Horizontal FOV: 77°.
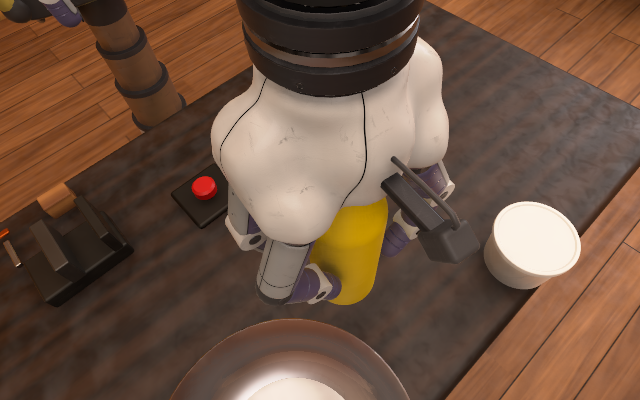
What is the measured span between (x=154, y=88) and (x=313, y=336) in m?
0.914

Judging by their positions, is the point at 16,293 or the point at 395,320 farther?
the point at 16,293

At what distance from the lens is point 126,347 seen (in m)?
0.592

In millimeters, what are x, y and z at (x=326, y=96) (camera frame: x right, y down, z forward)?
(3, -47, 185)

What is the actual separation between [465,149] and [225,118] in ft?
2.044

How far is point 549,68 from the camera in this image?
2.765ft

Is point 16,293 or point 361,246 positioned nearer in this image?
point 361,246

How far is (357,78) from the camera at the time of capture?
17.2 cm

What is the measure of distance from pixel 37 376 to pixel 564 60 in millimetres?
2170

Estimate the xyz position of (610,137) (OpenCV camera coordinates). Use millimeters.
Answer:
(533, -115, 741)

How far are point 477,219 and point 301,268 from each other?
1.567 feet

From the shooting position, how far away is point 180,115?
831 mm

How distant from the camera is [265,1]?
6.11 inches

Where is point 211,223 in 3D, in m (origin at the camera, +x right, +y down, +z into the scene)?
(-0.186, 0.040, 0.693)

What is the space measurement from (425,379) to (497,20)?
2.006 metres

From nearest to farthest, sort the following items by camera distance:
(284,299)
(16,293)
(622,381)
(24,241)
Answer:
(284,299) → (16,293) → (24,241) → (622,381)

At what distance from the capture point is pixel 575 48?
188.4cm

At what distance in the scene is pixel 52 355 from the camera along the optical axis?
0.592 metres

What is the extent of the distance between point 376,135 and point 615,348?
1.396 meters

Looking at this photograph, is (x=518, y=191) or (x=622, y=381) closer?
(x=518, y=191)

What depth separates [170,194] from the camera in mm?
730

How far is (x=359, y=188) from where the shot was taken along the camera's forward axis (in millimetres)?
222

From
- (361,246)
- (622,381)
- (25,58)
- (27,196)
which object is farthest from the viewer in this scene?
(25,58)
